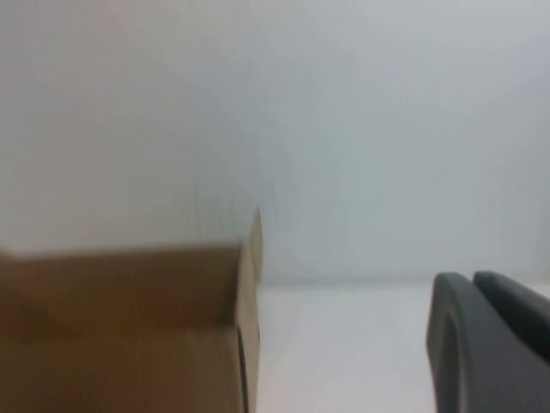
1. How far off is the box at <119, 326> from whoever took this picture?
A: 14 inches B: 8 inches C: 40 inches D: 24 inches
D
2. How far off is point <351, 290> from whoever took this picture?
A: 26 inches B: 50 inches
A
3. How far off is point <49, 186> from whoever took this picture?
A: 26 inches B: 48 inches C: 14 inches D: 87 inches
A
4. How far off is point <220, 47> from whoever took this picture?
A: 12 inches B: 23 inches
B
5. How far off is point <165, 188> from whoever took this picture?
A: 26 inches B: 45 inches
A
